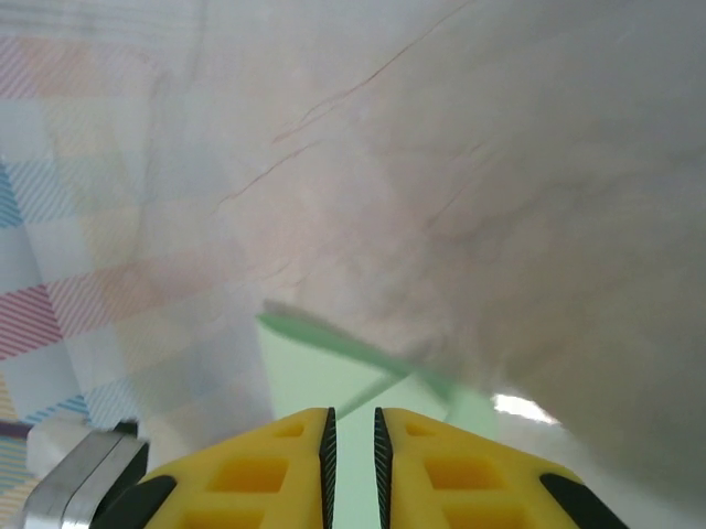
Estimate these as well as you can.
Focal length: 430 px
Seen from the camera, the surface at (415, 347) lies at a depth of eleven centimetres.
The Euclidean distance from the surface at (487, 368) to the surface at (203, 402) measures nineteen centimetres.
Of the surface at (203, 402) and the surface at (384, 272), the more distant from the viewpoint is the surface at (203, 402).
The distance of the surface at (70, 261) from the surface at (384, 272) is about forty-one centimetres.
Depth comparison of the surface at (70, 261) and the surface at (487, 368): the farther is the surface at (70, 261).
The image puts the surface at (39, 41) at a depth of twenty-eight centimetres.
